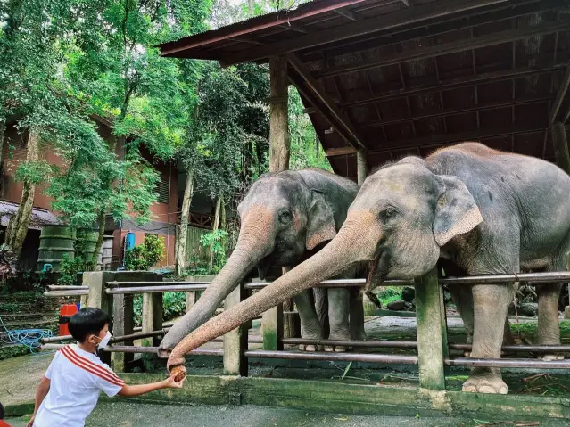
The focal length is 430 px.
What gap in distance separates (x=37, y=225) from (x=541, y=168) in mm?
15029

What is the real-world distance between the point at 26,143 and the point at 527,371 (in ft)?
56.9

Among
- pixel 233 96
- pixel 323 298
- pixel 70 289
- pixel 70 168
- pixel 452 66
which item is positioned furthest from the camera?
pixel 233 96

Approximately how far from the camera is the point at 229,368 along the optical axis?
11.7ft

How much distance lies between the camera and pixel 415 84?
25.3 feet

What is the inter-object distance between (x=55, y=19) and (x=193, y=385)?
10333 millimetres

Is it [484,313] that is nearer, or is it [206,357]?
[484,313]

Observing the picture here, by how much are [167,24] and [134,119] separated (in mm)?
3538

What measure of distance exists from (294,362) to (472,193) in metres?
2.48

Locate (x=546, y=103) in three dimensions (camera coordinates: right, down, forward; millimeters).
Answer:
(4846, -2034, 7952)

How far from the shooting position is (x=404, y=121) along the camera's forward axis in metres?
8.81

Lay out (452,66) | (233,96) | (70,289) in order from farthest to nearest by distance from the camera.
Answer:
(233,96), (452,66), (70,289)

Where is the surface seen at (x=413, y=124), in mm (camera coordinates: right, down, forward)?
(2682, -1863, 8958)

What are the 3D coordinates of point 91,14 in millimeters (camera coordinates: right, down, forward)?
(-5342, -5490, 11849)

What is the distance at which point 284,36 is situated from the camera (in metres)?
5.34

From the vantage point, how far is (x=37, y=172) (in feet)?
35.3

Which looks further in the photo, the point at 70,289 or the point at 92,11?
the point at 92,11

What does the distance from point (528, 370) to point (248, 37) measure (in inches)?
178

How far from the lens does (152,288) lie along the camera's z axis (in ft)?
12.5

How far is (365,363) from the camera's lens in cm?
422

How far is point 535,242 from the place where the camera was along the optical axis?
4189 millimetres

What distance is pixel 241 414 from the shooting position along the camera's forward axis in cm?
320

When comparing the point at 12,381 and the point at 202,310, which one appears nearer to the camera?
the point at 202,310
